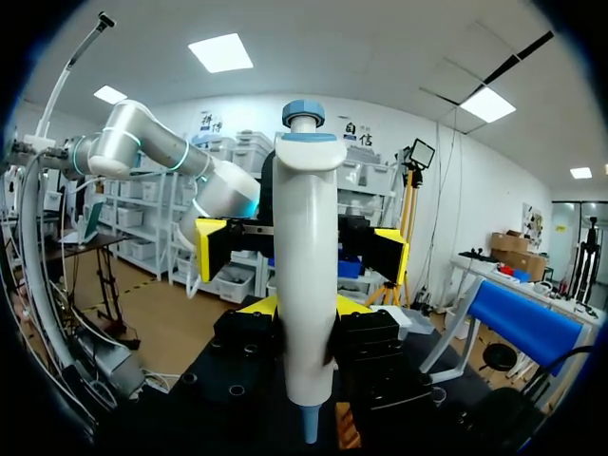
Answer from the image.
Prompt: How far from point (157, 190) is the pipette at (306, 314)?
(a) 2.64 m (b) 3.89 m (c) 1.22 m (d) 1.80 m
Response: a

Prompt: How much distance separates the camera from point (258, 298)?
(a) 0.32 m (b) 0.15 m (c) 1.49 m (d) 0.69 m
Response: d

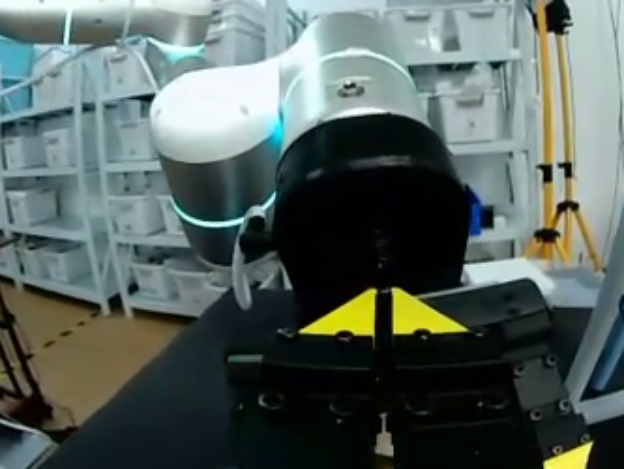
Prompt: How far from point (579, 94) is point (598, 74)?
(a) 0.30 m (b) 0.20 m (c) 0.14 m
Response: b

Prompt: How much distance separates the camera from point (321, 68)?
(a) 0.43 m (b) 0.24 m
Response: b

